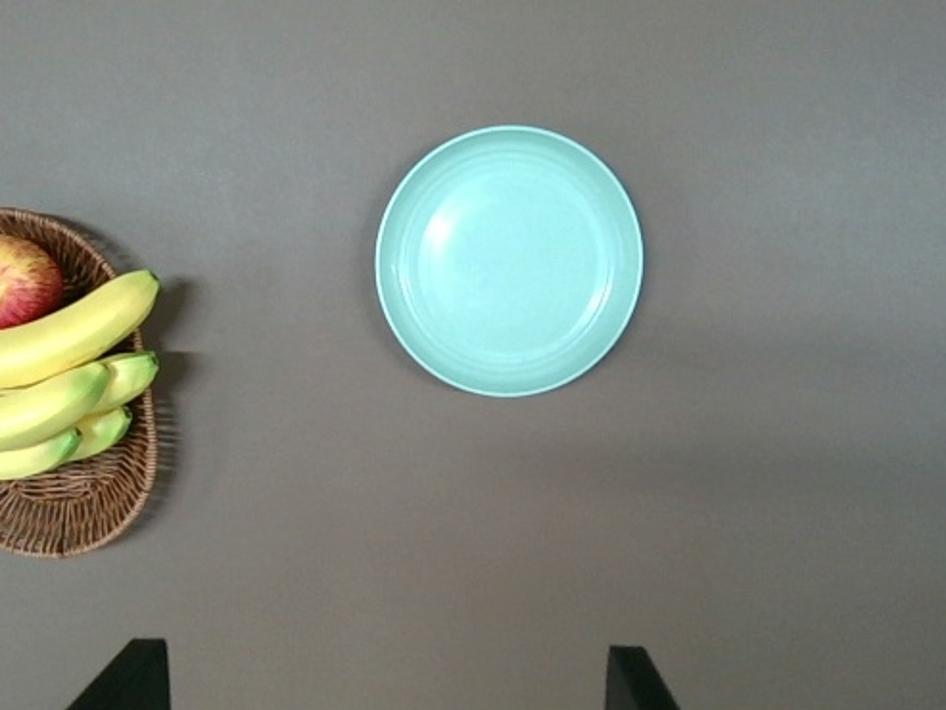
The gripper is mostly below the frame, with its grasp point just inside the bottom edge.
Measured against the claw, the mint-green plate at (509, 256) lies right.
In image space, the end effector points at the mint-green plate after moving up.
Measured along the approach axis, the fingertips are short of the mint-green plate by 42.0 centimetres.
